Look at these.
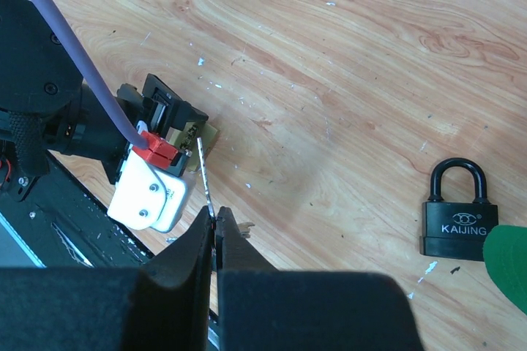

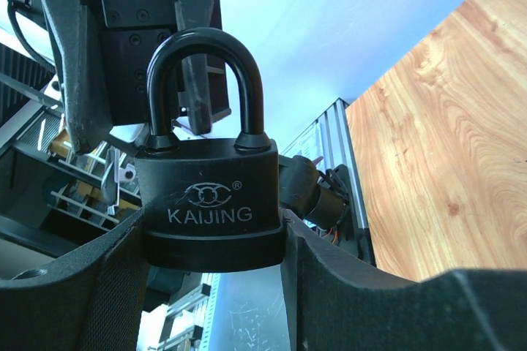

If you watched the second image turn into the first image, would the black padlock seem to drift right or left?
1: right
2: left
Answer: 1: right
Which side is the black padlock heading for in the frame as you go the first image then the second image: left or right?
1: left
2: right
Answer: 1: left
